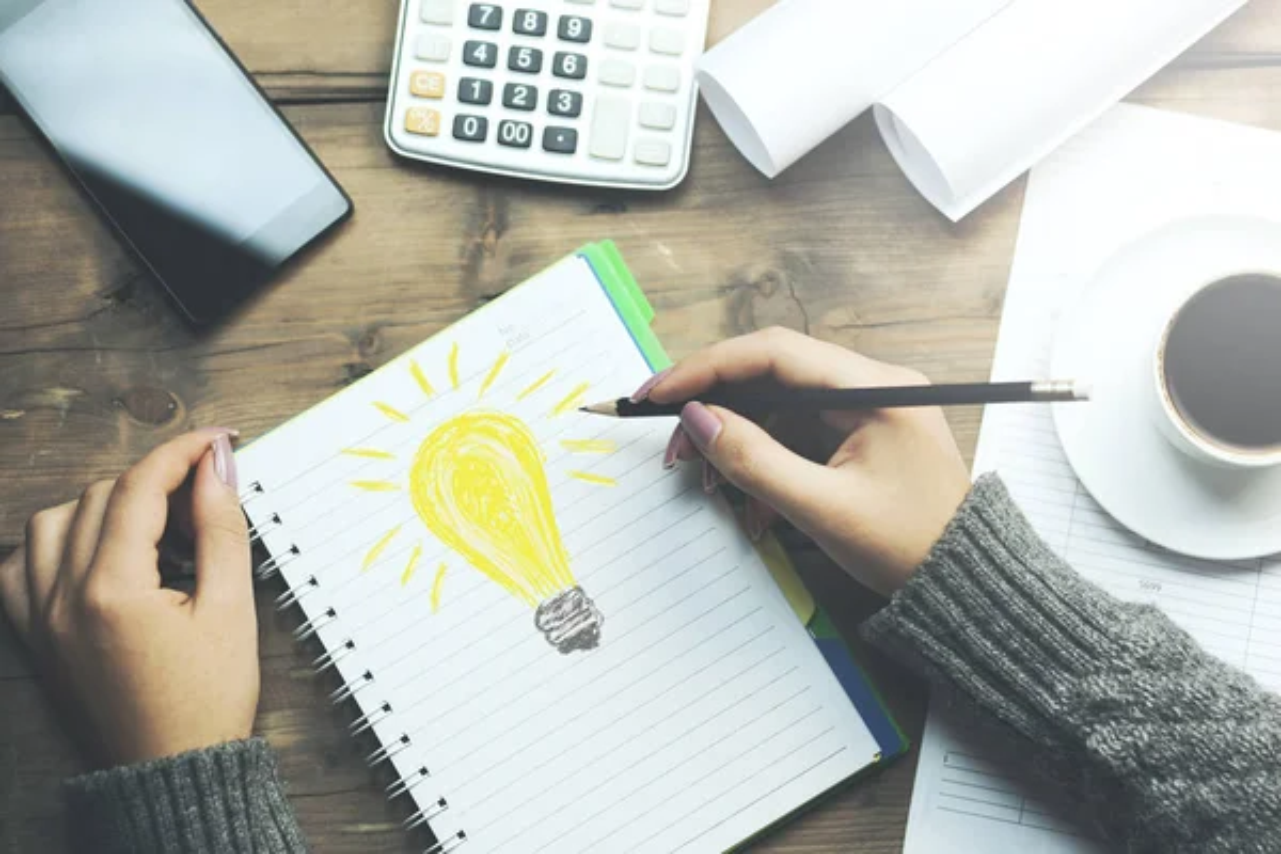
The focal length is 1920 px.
Please tell me how long the pencil is. Give it in centimetres. Answer in JSON.
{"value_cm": 18.0}
I'd like to know the width of the pencil. Give it in centimetres. Answer in JSON.
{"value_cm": 0.6}
